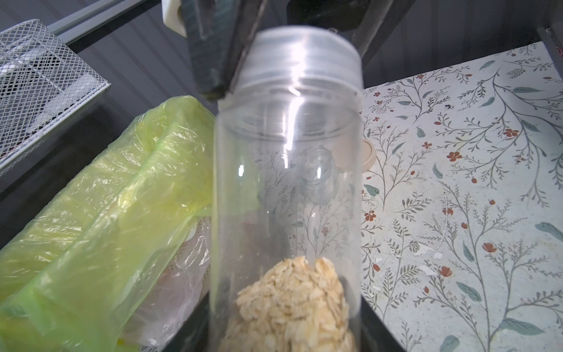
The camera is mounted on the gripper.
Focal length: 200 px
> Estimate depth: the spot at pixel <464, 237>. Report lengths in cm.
26.0 cm
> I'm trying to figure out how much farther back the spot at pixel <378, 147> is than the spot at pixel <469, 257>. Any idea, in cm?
17.0 cm
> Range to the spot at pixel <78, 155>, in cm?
41.4 cm
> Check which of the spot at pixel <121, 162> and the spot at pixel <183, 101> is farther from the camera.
The spot at pixel <121, 162>
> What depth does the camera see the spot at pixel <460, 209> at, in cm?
28.0 cm
